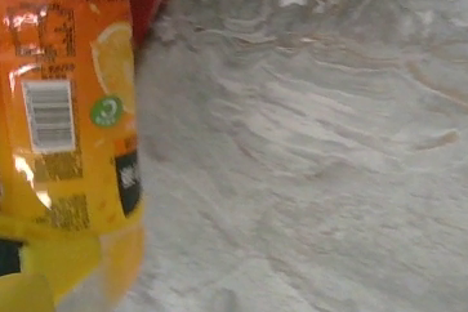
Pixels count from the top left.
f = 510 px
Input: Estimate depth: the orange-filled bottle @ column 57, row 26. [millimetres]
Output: The orange-filled bottle @ column 57, row 26 sits about 209 mm away.
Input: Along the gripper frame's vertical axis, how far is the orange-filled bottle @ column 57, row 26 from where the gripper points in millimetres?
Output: 12 mm up in the tool frame.
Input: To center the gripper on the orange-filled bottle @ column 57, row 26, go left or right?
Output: Going by the photo, left.
